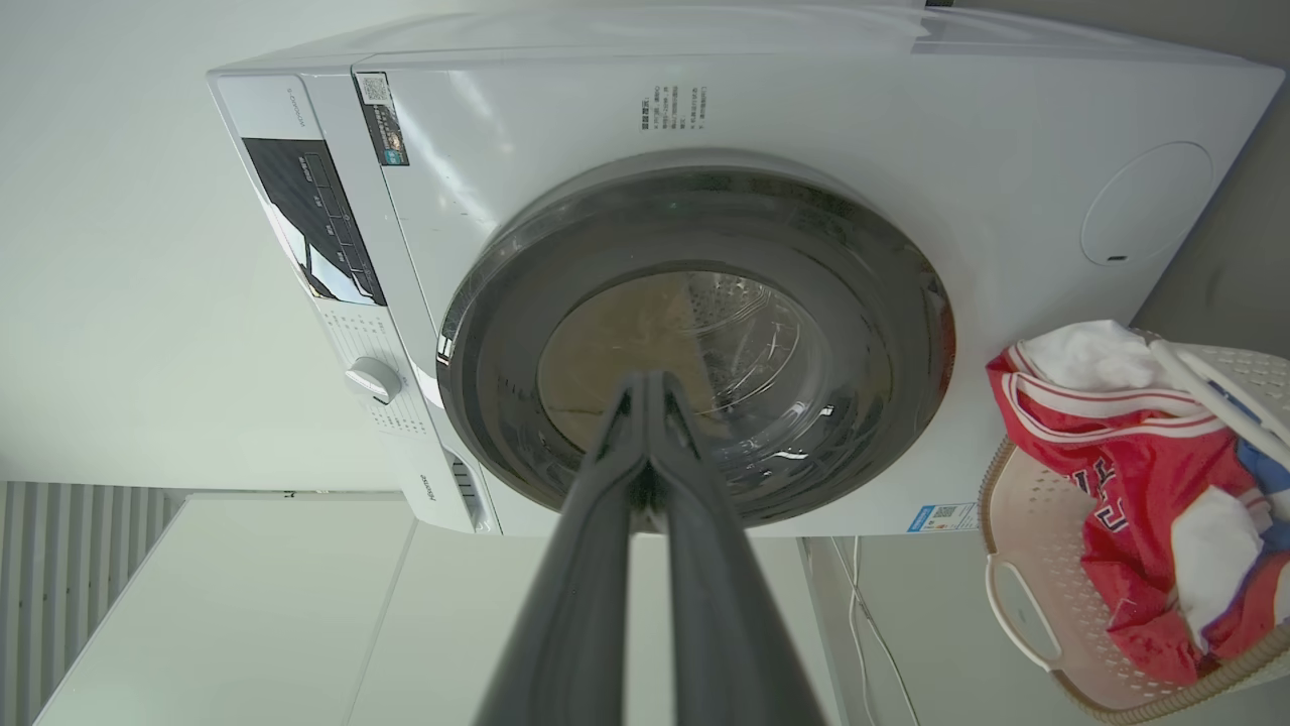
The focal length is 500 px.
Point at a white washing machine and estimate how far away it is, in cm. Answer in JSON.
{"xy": [772, 200], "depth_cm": 34.2}
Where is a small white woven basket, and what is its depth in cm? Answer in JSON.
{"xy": [1036, 507], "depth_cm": 53.0}
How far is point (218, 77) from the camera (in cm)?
35.0
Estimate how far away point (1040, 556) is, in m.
0.514
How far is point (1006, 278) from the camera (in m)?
0.445
